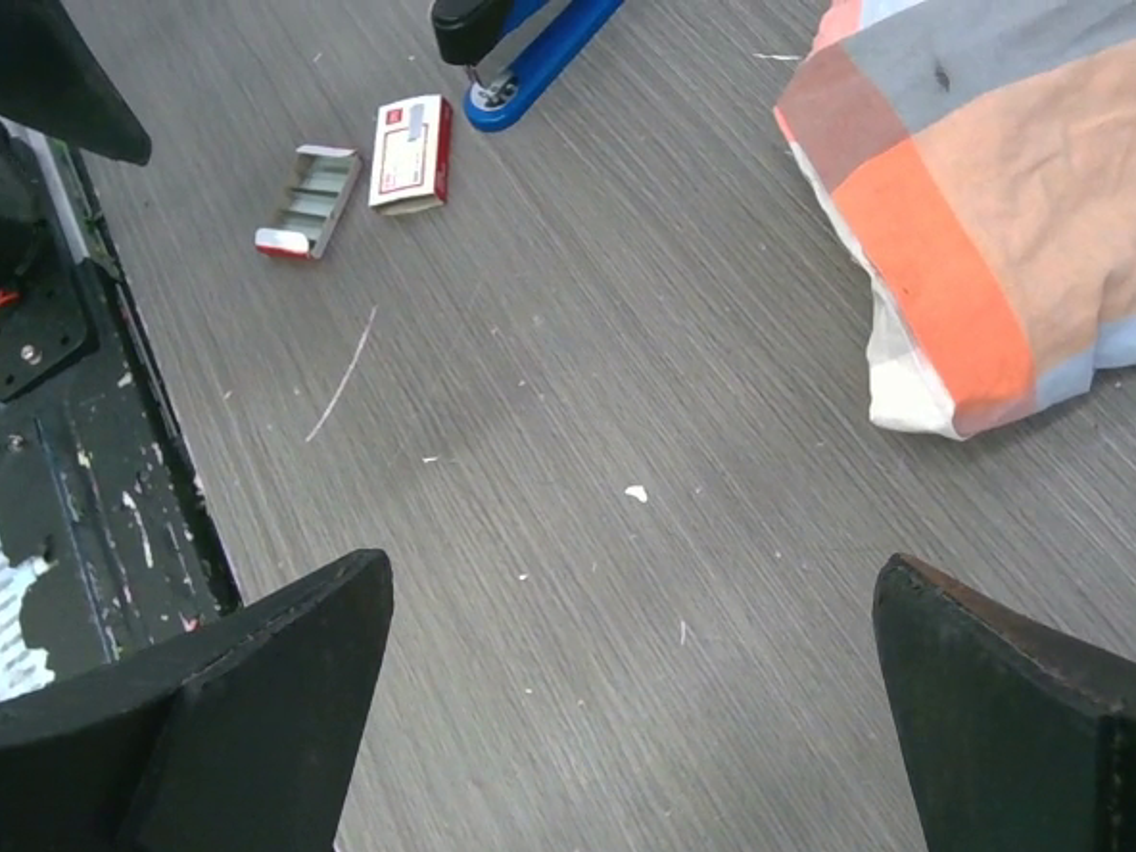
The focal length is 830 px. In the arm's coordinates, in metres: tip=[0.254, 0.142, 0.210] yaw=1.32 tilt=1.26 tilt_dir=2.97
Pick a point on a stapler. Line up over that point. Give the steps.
Stapler: pixel (513, 39)
Going straight down, the gripper lands at: (742, 693)
Gap right in the picture ~ -0.105 m
Gap up in the picture ~ 0.342 m
Picture right, in the arm's axes = (cos(yaw), sin(yaw)) = (cos(1.32), sin(1.32)) = (0.248, 0.969)
Picture up, in the arm's axes = (-sin(yaw), cos(yaw)) = (-0.969, 0.248)
Move = gap right * picture right + gap up * picture up = -0.105 * (0.248, 0.969) + 0.342 * (-0.969, 0.248) = (-0.357, -0.017) m
Goal = tip + move = (0.254, 0.142) + (-0.357, -0.017) = (-0.103, 0.125) m
Distance to move = sqrt((-0.357)**2 + (-0.017)**2) = 0.357 m
Lined up before the move (within 0.02 m)? 0.357 >= 0.02, so no
